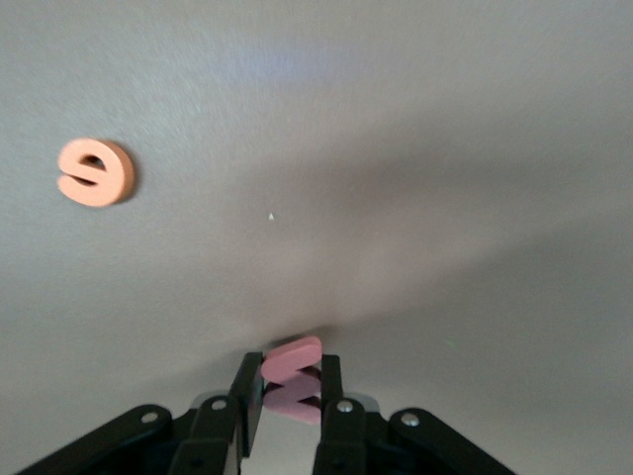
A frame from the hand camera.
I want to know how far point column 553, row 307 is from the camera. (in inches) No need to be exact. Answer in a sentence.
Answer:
Point column 553, row 307 sits 6 in from the camera.
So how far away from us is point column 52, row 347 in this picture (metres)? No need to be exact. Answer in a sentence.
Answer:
Point column 52, row 347 is at a depth of 0.17 m.
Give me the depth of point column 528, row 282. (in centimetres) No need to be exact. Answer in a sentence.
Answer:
Along the camera's viewing axis, point column 528, row 282 is 16 cm out.
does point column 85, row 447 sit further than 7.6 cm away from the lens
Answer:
Yes.
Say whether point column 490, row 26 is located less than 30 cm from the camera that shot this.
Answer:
Yes.
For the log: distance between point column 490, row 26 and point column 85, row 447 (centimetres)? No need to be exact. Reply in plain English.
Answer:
Straight-line distance, point column 490, row 26 to point column 85, row 447: 18 cm.
